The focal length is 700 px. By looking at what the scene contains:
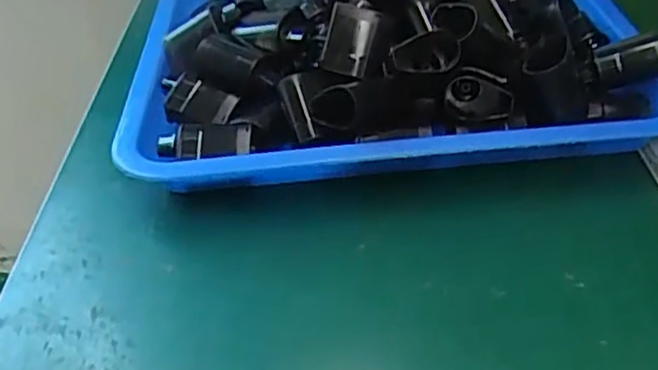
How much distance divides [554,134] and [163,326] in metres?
0.22

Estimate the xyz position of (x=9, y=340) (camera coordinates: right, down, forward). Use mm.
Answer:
(-147, 71, 331)

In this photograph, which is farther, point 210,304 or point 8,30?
point 8,30

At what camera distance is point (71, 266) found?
36.4 cm

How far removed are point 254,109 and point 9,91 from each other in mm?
782

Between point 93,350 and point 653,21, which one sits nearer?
point 93,350

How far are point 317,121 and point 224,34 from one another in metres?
0.10

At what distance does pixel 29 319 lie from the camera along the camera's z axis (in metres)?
0.34

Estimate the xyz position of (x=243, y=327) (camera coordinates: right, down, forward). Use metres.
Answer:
(-0.040, 0.067, 0.331)

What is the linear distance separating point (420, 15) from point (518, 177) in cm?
15.4

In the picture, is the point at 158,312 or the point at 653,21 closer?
the point at 158,312

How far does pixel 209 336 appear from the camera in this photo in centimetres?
32.8

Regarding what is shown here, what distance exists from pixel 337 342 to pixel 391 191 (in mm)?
104

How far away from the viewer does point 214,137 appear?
421 mm

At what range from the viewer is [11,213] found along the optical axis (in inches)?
49.21

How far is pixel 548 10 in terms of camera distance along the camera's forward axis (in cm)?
47.0

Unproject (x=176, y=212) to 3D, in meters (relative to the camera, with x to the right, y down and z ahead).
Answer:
(-0.084, 0.015, 0.392)

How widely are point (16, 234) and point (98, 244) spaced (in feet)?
3.32

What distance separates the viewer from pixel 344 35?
0.43 metres

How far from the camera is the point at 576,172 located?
39.4cm

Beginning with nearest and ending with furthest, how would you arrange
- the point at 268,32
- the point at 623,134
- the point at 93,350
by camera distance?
1. the point at 93,350
2. the point at 623,134
3. the point at 268,32

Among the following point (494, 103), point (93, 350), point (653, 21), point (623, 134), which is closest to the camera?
point (93, 350)

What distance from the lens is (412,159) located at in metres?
0.37
